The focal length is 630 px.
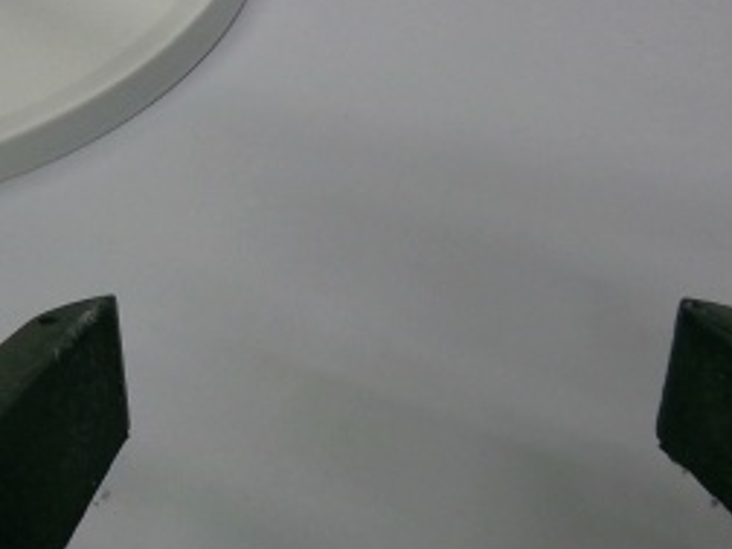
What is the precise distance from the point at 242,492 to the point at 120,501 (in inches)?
0.91

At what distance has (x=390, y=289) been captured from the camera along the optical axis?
0.454 feet

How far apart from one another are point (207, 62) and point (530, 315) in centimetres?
11.5

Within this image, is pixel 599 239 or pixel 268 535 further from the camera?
pixel 599 239

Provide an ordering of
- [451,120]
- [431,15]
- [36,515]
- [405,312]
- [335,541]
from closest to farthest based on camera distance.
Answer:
1. [36,515]
2. [335,541]
3. [405,312]
4. [451,120]
5. [431,15]

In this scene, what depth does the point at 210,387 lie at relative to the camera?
0.127 m

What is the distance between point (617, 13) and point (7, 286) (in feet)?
0.587

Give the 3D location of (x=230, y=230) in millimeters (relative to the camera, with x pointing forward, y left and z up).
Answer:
(148, 32, 10)

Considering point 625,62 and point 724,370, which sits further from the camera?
point 625,62

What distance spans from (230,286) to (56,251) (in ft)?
0.145

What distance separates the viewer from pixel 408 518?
4.45 inches

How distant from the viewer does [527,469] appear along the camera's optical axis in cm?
11.8

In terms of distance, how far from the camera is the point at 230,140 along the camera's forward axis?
163 millimetres

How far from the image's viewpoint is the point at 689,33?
0.180 metres

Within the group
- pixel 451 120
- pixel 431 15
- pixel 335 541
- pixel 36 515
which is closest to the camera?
pixel 36 515

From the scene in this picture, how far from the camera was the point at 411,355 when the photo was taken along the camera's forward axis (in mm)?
130

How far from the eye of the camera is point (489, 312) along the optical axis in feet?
0.443

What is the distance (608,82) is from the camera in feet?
0.560

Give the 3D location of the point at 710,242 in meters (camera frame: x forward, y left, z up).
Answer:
(0.143, -0.076, 0.007)

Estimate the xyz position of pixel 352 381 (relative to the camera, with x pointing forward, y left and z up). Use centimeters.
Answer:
(12.7, 0.3, -2.2)

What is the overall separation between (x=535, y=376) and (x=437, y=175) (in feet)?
0.180

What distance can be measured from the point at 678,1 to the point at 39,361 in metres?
0.195

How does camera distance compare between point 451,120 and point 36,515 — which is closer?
point 36,515
